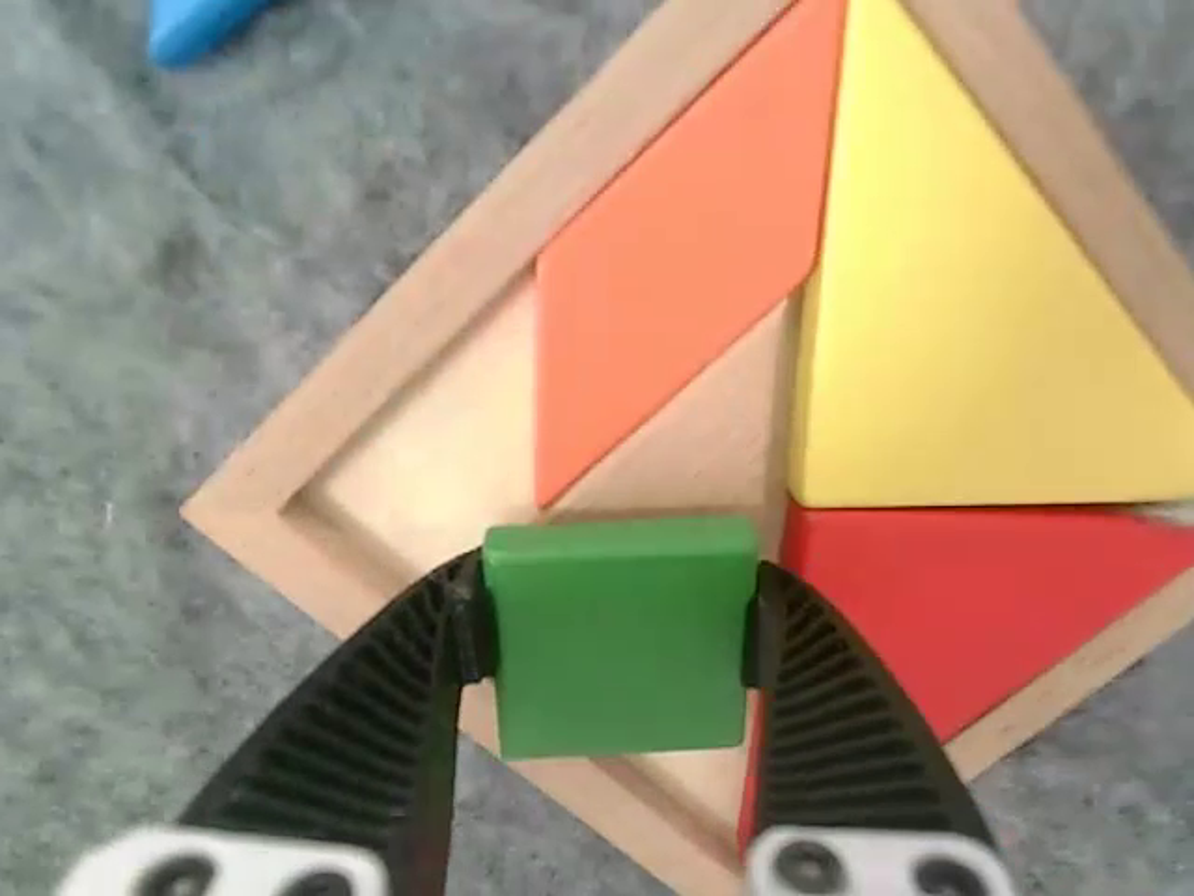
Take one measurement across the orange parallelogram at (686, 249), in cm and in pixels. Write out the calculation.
True size ≈ 2.6 cm
Endpoints: (617, 177), (757, 322)
Apparent size = √((757 − 617)² + (322 − 177)²) = 202 px
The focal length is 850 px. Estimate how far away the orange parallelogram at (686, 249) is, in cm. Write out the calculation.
Depth = focal length × true size ÷ apparent size = 850 × 2.6 ÷ 202 = 10.9 cm
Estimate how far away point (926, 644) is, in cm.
13.1
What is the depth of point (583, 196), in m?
0.106
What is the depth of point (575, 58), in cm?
10.8
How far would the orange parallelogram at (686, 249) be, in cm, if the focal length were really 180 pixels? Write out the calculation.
Depth = focal length × true size ÷ apparent size = 180 × 2.6 ÷ 202 = 2.3 cm
